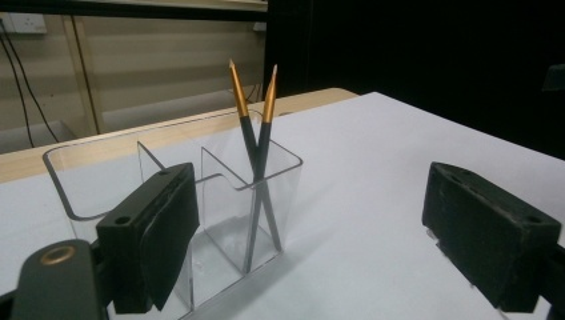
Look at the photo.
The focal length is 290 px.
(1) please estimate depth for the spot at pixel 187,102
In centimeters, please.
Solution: Depth: 165.7cm.
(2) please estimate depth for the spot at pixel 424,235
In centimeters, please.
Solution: Depth: 27.4cm.
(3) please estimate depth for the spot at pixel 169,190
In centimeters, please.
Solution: Depth: 7.4cm.
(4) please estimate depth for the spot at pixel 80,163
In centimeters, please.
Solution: Depth: 14.6cm.
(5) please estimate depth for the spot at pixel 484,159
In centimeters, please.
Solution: Depth: 43.4cm.
